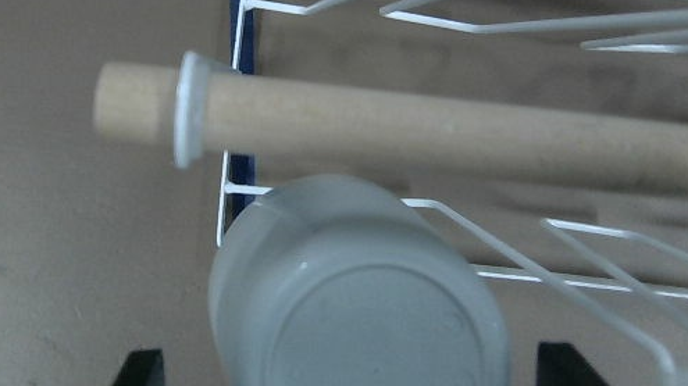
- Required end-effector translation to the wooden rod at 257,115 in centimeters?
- Looks like 1.8 centimeters left, 6.6 centimeters up and 4.7 centimeters back.
